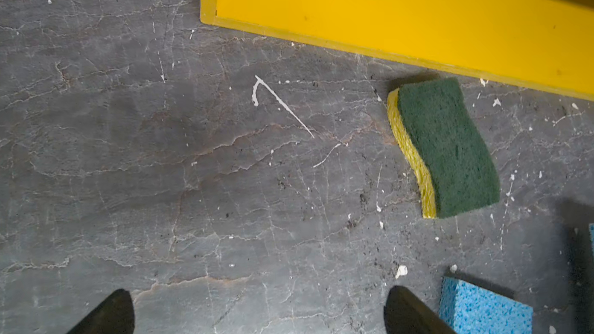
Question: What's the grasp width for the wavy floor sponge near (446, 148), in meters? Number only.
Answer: 0.067

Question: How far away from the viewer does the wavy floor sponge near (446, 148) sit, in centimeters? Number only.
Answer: 24.6

